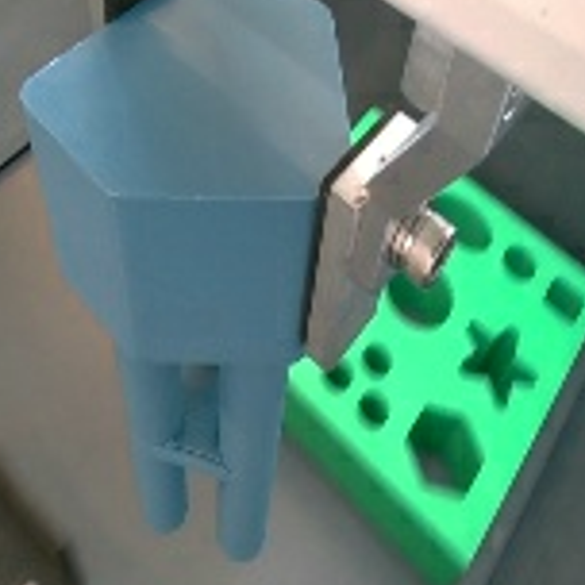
The distance from the camera to the spot at (367, 213) is 10.9 cm.
The distance of the spot at (467, 286) from the spot at (101, 98) is about 41.7 cm.
In camera coordinates, the spot at (467, 286) has a depth of 50.4 cm.
